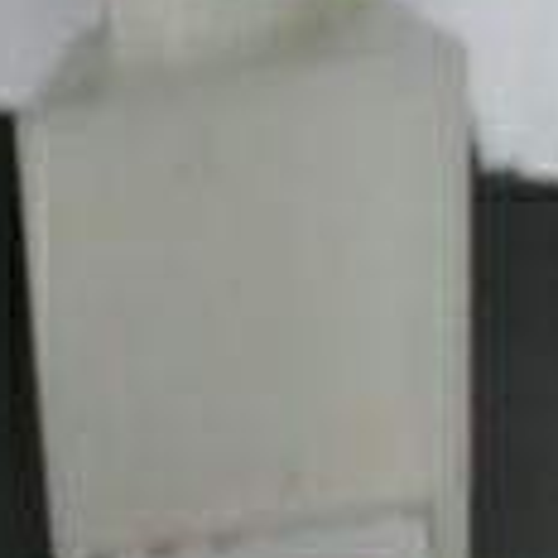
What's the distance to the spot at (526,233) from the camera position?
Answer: 0.090 m.
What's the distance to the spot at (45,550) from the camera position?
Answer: 0.092 m.
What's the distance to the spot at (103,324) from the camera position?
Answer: 0.054 m.
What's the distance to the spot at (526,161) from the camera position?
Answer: 0.088 m.
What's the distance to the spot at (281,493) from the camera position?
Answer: 0.057 m.
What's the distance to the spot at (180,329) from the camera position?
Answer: 0.054 m.
